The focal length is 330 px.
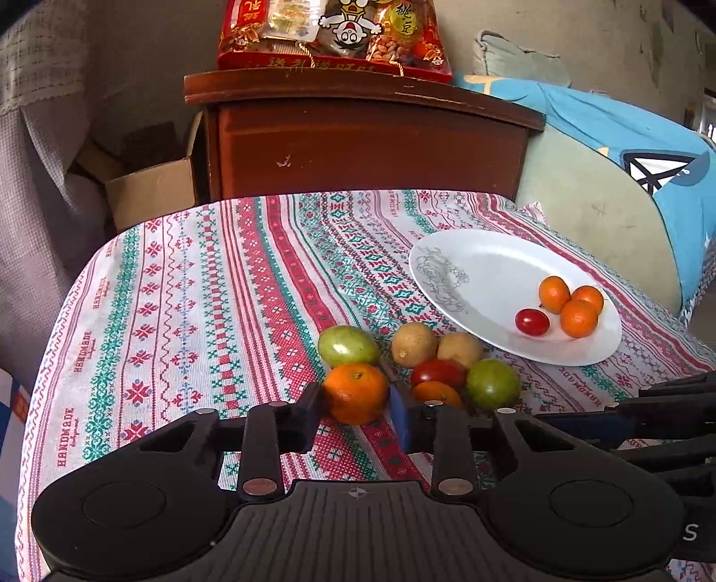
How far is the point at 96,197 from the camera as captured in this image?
0.315m

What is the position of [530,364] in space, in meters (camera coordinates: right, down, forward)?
(0.117, 0.038, 0.205)

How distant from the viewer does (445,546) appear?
0.136 feet

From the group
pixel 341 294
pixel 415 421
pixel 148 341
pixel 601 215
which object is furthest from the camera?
pixel 601 215

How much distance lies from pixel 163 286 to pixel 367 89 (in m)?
0.266

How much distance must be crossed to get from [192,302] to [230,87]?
0.190m

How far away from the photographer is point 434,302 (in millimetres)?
226

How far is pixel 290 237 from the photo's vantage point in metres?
0.314

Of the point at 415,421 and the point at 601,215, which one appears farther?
the point at 601,215

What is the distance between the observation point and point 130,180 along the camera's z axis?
338 mm

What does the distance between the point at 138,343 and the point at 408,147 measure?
339mm

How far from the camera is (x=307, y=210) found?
0.336 m

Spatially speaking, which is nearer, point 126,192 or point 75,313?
point 75,313

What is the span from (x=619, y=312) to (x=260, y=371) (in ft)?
1.106

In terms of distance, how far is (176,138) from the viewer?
54.7 cm

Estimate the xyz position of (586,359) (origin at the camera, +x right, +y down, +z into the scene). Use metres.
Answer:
(0.159, 0.036, 0.193)

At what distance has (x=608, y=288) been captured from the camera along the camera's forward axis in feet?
0.971
